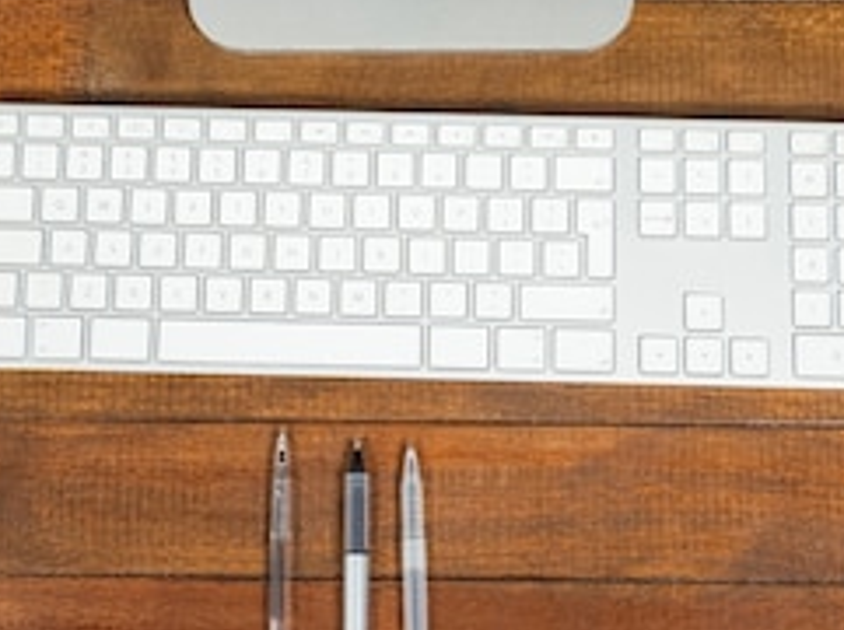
<question>Whats the length of the spacebar key
Use a full sentence.</question>
<answer>The estimate for the length of the spacebar key is 0.11 m.</answer>
<question>How long would a straight line from the white keyboard at (x=467, y=246) to the spacebar key at (x=288, y=344) be? Use a full sentence.</question>
<answer>The Euclidean distance from the white keyboard at (x=467, y=246) to the spacebar key at (x=288, y=344) measures 0.09 m.</answer>
